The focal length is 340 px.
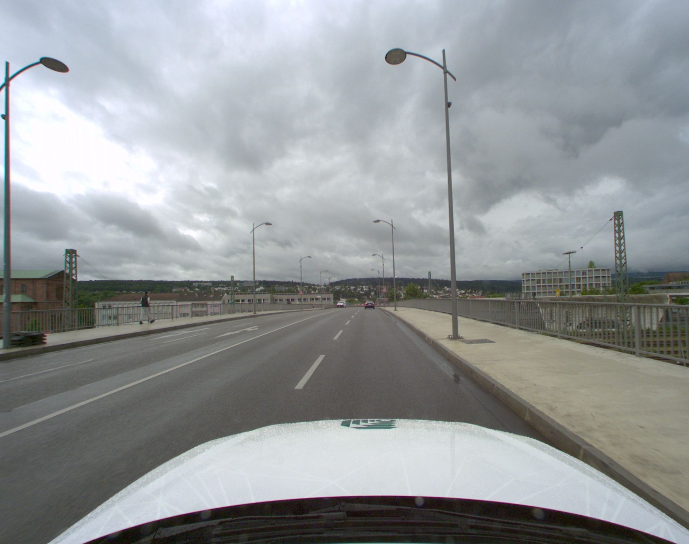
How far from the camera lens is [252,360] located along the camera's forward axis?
26.8ft

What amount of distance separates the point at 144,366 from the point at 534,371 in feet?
27.3

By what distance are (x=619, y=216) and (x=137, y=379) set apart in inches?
1089

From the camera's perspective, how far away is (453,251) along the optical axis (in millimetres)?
9760

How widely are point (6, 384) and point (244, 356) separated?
4.48m

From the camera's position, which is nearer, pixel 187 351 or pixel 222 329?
pixel 187 351

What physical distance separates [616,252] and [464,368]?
22595 millimetres

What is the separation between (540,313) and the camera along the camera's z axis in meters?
9.26

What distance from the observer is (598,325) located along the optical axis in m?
6.80

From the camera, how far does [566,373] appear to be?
5.40 meters

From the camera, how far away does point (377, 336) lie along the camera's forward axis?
40.3 feet

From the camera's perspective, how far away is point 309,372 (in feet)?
22.6

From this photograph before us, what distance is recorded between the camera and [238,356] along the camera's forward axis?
8.78m

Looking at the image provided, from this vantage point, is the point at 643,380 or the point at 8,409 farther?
the point at 8,409

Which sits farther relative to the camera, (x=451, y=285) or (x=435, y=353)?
(x=451, y=285)

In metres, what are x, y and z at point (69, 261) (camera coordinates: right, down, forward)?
(-18.66, -0.62, 24.14)

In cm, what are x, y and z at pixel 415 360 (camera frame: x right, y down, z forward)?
(173, 211, 792)

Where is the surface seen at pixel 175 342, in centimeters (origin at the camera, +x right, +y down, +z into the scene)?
(-604, 251, 1230)

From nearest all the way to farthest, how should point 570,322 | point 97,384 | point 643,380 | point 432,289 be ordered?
point 643,380 → point 97,384 → point 570,322 → point 432,289

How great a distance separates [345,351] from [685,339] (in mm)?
6916

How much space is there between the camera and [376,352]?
9055 mm

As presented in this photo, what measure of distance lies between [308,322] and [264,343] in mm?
7976

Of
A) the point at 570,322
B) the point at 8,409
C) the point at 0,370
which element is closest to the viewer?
the point at 8,409
